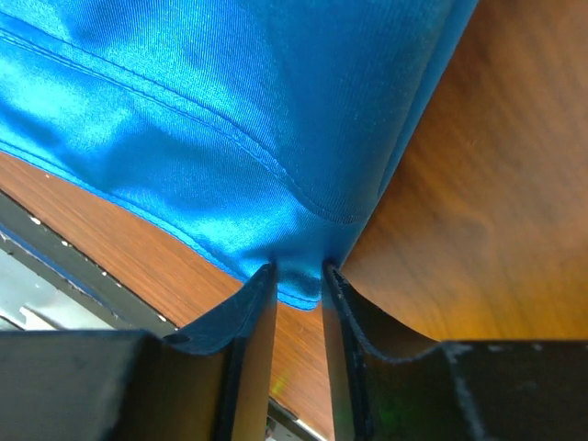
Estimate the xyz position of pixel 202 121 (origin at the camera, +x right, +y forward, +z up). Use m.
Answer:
(-0.031, 0.114, 0.033)

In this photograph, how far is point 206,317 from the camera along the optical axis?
89 millimetres

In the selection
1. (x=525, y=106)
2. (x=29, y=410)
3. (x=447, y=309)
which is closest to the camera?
(x=29, y=410)

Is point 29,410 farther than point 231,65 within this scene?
No

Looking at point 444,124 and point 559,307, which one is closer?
point 444,124

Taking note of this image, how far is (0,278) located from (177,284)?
0.318 m

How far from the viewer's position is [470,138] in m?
0.087

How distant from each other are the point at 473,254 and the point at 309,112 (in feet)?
0.222

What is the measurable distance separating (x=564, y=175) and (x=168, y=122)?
114mm

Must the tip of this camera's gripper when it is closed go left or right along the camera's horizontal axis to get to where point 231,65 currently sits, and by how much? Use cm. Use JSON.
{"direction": "left", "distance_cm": 1.7}

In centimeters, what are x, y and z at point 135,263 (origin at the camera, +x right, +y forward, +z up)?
(-10.9, 23.6, -2.4)

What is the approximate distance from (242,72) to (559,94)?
74mm

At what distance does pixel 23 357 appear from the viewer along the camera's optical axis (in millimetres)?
33

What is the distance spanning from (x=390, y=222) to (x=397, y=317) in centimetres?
5.8

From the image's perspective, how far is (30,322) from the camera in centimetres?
50.7

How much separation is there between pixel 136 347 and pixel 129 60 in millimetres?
105

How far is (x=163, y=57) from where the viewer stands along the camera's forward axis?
103 millimetres

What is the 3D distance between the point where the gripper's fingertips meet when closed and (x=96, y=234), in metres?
0.149

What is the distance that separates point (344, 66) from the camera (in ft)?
0.267

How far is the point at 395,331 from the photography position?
79 millimetres

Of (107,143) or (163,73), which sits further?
(107,143)

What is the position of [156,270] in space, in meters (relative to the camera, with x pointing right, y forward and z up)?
(-0.092, 0.229, -0.028)

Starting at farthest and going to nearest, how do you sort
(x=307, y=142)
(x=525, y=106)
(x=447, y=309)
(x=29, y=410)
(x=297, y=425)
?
(x=297, y=425) > (x=447, y=309) > (x=307, y=142) > (x=525, y=106) > (x=29, y=410)

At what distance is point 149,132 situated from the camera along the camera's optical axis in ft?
0.416

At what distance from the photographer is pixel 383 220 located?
0.389 feet

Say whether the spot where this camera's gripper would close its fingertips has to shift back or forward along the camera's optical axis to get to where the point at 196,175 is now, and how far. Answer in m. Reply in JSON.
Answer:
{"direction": "back", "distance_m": 0.018}

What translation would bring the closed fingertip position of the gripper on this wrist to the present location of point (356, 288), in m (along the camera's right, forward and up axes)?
(0.024, 0.004, -0.008)
